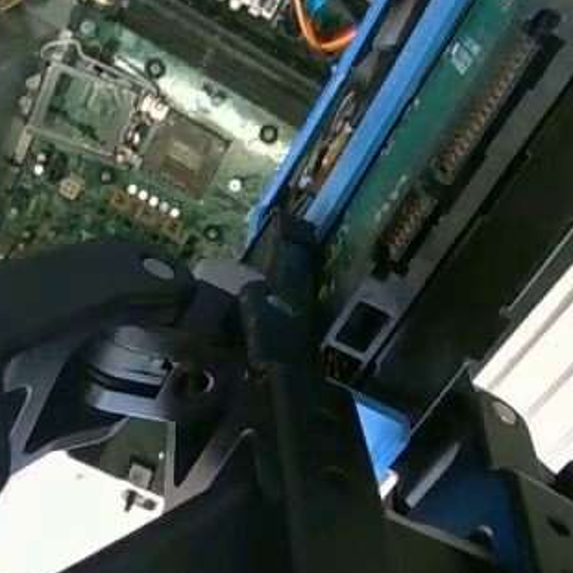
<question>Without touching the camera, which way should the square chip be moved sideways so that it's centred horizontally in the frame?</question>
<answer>right</answer>
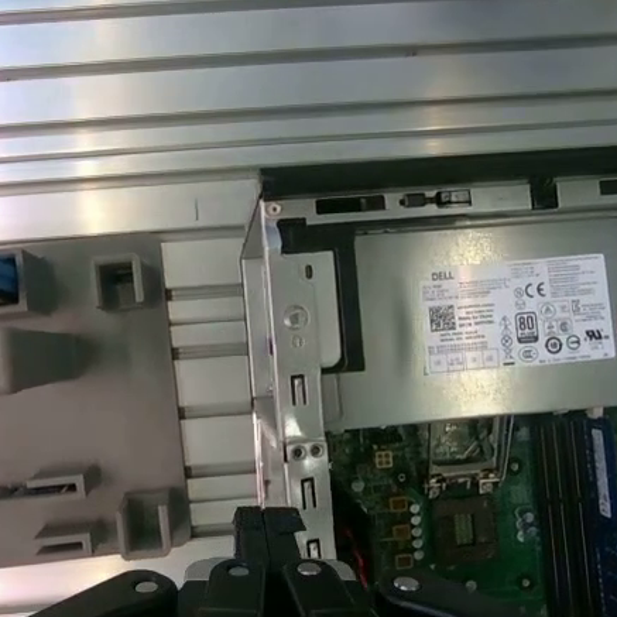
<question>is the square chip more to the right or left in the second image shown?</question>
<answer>right</answer>
